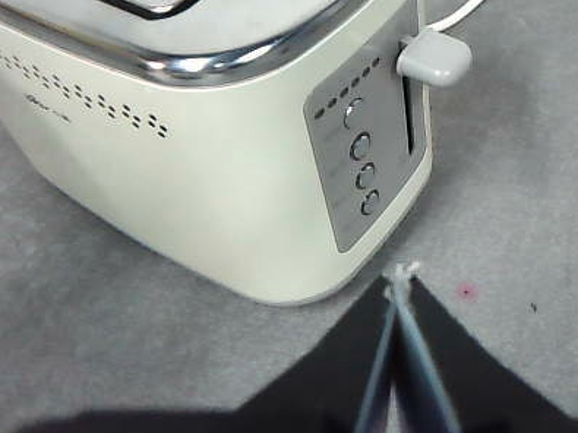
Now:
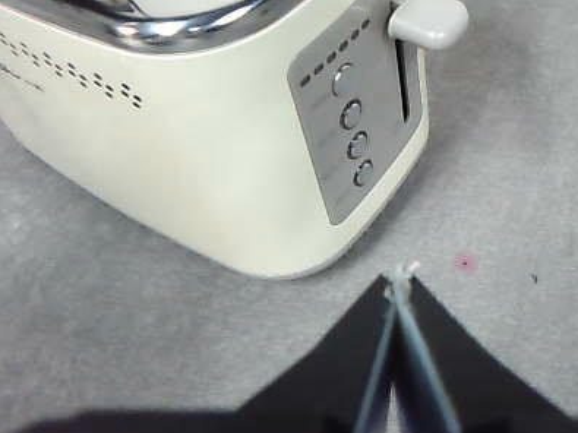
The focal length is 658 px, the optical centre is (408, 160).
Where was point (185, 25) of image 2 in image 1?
[210, 61]
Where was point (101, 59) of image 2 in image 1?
[131, 91]
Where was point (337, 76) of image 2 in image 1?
[348, 110]
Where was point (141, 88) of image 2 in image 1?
[167, 119]
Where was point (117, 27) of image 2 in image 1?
[148, 62]
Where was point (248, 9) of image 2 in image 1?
[269, 47]
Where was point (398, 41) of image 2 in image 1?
[406, 78]
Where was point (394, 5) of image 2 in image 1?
[402, 44]
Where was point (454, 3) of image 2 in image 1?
[458, 44]
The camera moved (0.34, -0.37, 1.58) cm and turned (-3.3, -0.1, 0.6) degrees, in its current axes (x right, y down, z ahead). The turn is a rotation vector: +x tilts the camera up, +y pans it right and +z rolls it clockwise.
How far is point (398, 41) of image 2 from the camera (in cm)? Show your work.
Match in image 1: (406, 78)
Lens distortion: small
Without the rotation = (406, 78) rotated by (3.3, 0.1, -0.6) degrees = (406, 39)
Disparity in x = 406 - 398 = 8 px, too small to triangulate
Depth by eye: about 29.3 cm
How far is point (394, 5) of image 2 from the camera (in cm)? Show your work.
Match in image 1: (402, 44)
Lens distortion: small
Without the rotation = (402, 44) rotated by (3.3, 0.1, -0.6) degrees = (402, 5)
Disparity in x = 402 - 394 = 8 px, too small to triangulate
Depth by eye: about 27.7 cm
